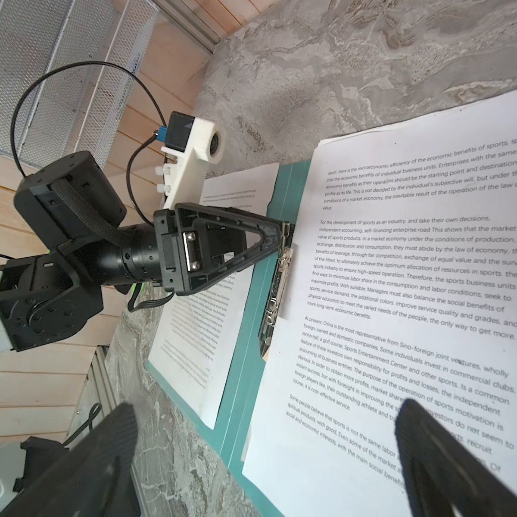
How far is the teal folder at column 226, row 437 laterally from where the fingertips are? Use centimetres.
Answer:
left by 3.2
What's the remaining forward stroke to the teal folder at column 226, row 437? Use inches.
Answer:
5.0
